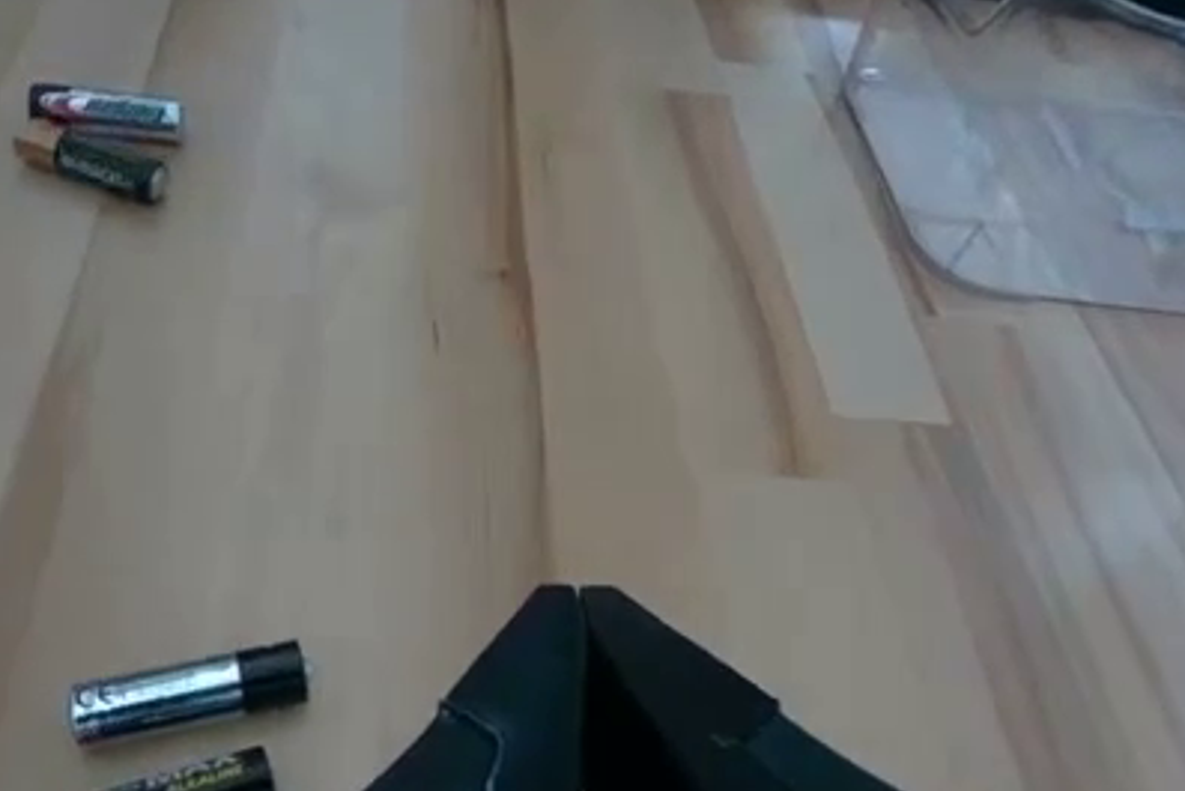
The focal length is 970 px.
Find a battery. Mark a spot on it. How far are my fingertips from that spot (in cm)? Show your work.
Where the fingertips would meet: at (570, 628), depth ≈ 10.9 cm
Battery: at (246, 682), depth ≈ 20.8 cm
Forward = object depth − fingertip depth = 20.8 − 10.9 = 9.9 cm
Right of the fingertips ≈ -6.0 cm
Down from the fingertips ≈ 2.8 cm
Total distance = √(forward² + right² + down²) = √(9.9² + (-6.0)² + 2.8²) = 11.9 cm
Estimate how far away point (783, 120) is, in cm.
40.2
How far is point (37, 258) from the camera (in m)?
0.289
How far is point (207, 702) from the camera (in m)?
0.205
